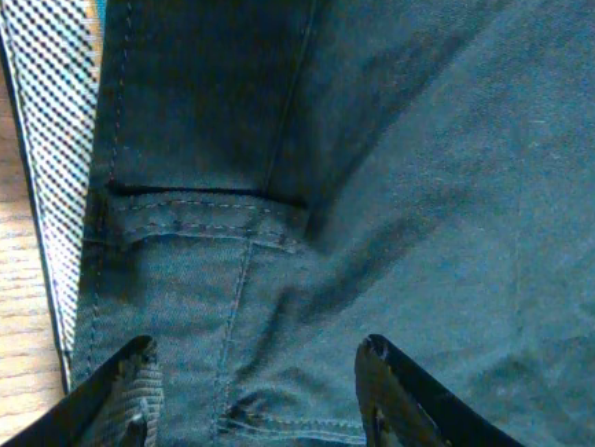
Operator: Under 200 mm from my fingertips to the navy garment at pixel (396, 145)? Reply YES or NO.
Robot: YES
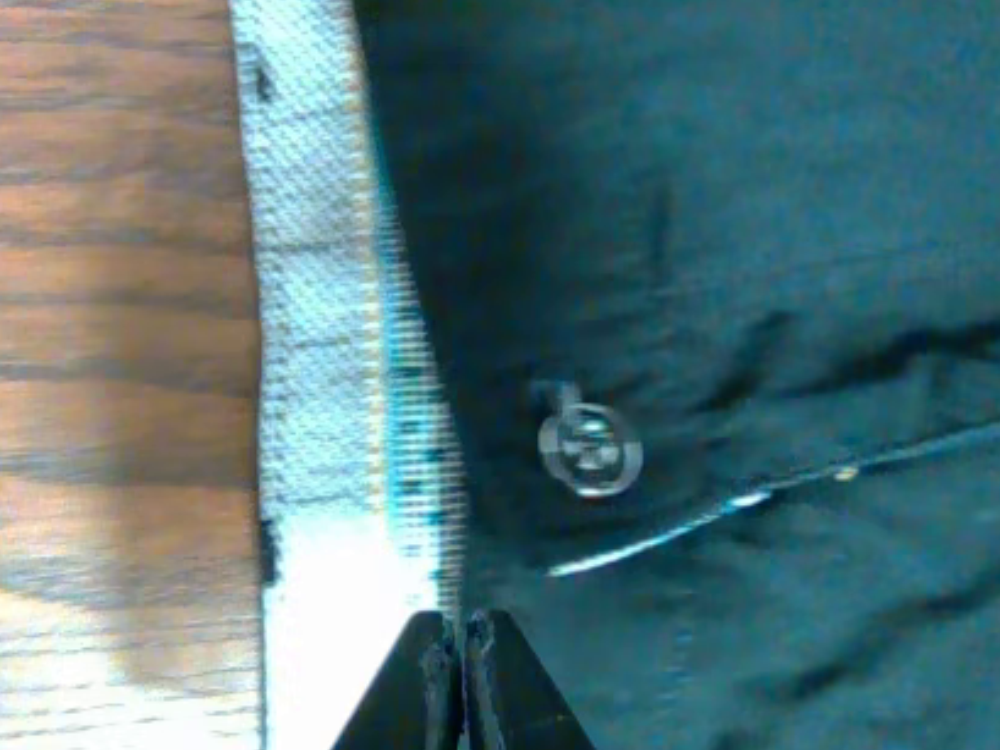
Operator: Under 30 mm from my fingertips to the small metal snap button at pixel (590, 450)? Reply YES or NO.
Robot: NO
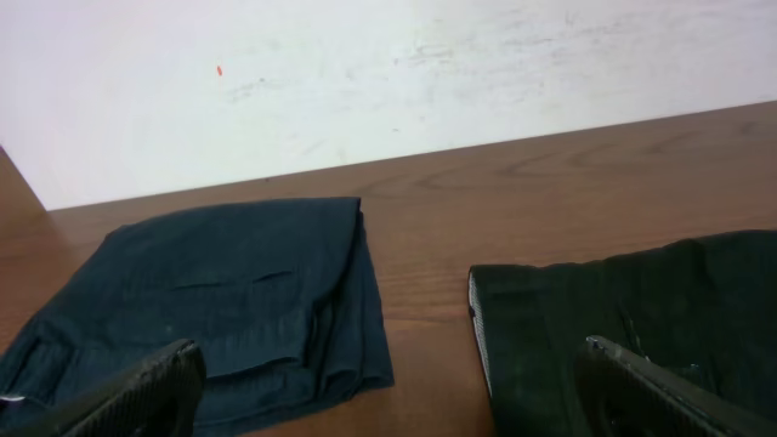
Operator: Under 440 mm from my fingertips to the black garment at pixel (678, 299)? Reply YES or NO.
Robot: YES
